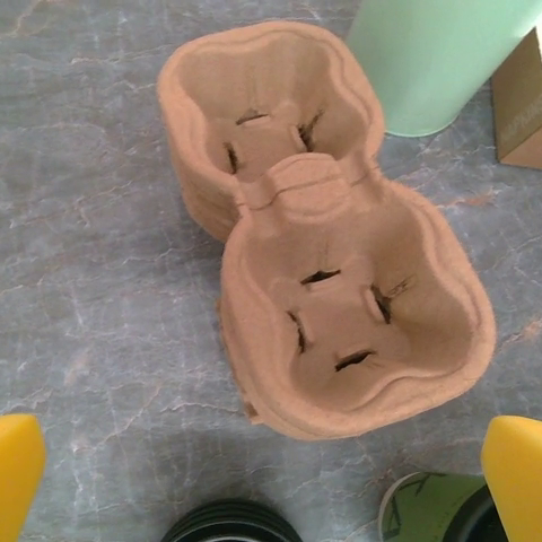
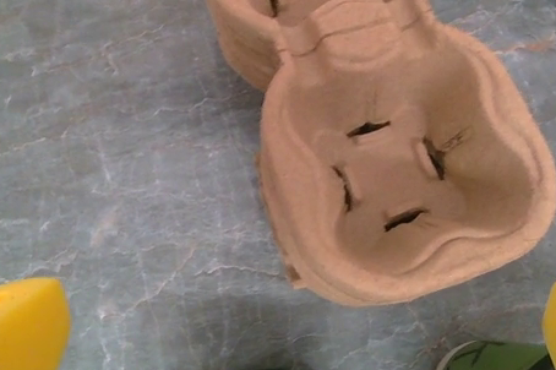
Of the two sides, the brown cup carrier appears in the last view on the right.
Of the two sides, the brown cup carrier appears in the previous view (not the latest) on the right.
